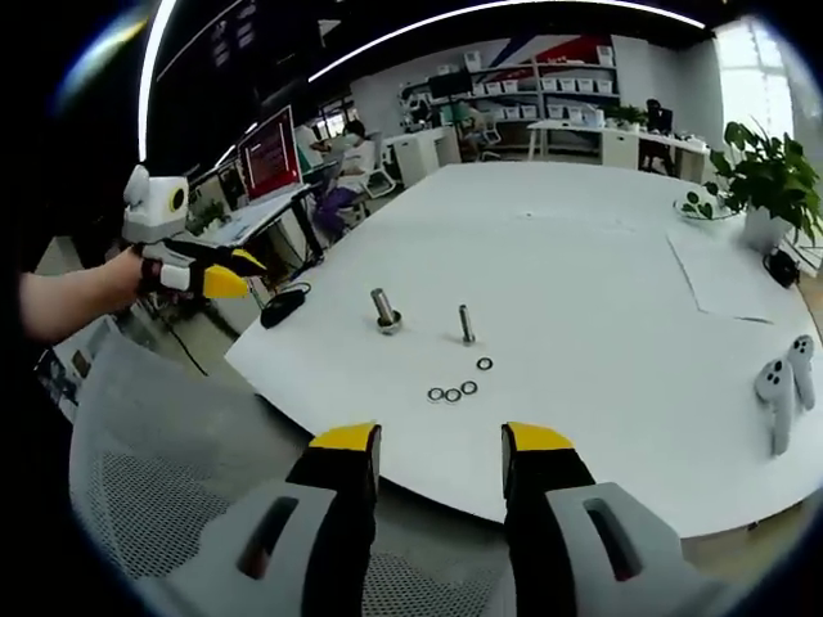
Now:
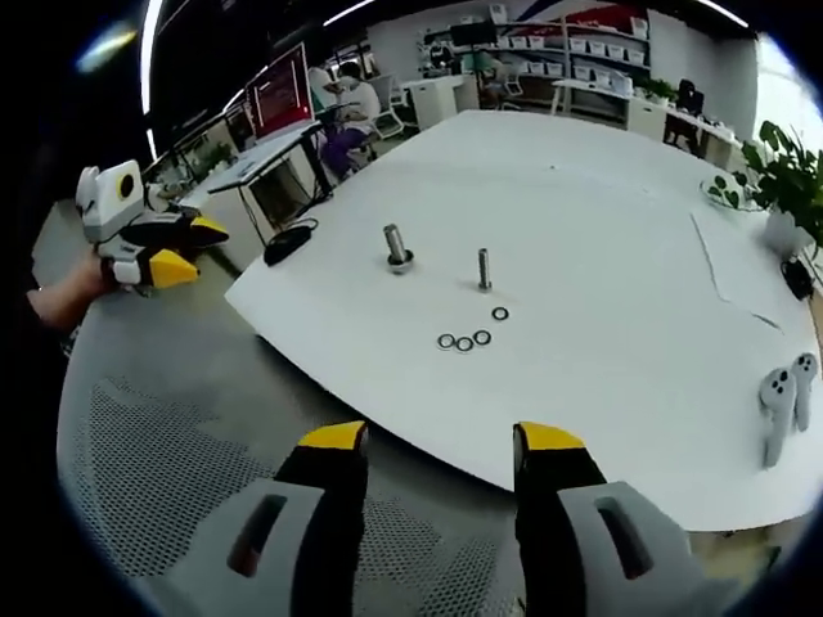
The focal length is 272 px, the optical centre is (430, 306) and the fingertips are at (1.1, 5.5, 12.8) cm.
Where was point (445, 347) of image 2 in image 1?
[435, 399]
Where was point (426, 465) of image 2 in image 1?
[426, 512]
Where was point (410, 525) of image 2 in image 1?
[413, 569]
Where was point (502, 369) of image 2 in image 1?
[490, 415]
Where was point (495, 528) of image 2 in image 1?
[495, 563]
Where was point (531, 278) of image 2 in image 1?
[512, 326]
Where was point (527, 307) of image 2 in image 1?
[511, 354]
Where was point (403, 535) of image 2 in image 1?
[405, 578]
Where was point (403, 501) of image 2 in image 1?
[405, 546]
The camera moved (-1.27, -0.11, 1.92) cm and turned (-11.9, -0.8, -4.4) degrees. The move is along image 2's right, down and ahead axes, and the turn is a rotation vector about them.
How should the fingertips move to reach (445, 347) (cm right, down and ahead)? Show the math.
Same point in image 1: (435, 399)
Lens distortion: too large to triangulate
Depth ≈ 28.5 cm
Right of the camera = (x - centre x) × depth / focal length = (445 - 430) × 28.5 / 272 = 1.6 cm
Down from the camera = (y - centre y) × depth / focal length = (347 - 306) × 28.5 / 272 = 4.3 cm
Offset = (right, down, depth) - fingertips = (1.6, 4.3, 28.5) - (1.1, 5.5, 12.8) = (0.5, -1.2, 15.7) cm
Would closing now pinch that exact spot? no
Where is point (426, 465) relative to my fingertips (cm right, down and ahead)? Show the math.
Same point in image 1: (426, 512)
Lens distortion: too large to triangulate
Depth ≈ 21.6 cm
Right of the camera ≈ -0.4 cm
Down from the camera ≈ 14.4 cm
Offset = (right, down, depth) - fingertips = (-0.4, 14.4, 21.6) - (1.1, 5.5, 12.8) = (-1.5, 8.9, 8.8) cm
Would closing now pinch that exact spot? no
